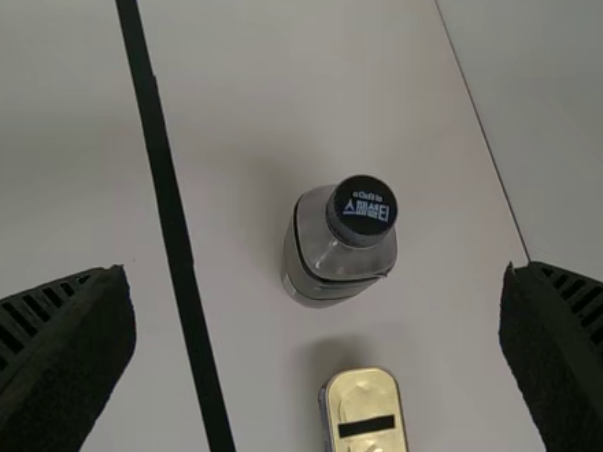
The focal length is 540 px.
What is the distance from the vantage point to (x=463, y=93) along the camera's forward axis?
55.0 cm

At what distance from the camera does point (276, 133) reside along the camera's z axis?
1.642 ft

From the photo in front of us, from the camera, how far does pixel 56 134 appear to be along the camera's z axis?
18.50 inches

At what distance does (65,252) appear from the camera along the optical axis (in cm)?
43.9

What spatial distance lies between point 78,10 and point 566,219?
1.555 feet

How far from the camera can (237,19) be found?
535 mm

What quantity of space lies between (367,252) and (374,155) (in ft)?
0.66

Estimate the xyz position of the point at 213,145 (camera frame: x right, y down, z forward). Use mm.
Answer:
(-76, -70, 487)

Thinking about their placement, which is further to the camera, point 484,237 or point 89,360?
point 484,237

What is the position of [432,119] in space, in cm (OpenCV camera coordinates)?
(13.2, -10.6, 53.3)

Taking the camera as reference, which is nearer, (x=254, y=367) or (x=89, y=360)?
(x=89, y=360)

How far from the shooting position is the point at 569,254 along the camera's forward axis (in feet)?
1.49

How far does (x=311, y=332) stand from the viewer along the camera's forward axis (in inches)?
17.58

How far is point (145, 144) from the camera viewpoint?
0.48 meters

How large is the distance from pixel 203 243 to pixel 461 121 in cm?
28.3

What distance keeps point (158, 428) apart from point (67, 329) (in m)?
0.35

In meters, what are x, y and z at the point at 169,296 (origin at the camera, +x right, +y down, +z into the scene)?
(-0.104, 0.057, 0.440)

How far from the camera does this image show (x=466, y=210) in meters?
0.51

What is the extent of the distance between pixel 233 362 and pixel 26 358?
355mm

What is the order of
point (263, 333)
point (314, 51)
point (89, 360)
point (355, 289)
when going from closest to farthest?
point (89, 360) → point (355, 289) → point (263, 333) → point (314, 51)

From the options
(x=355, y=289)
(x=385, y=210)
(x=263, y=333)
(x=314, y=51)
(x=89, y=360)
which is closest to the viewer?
(x=89, y=360)

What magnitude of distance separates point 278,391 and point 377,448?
92 millimetres

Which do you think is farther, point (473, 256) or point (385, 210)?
point (473, 256)
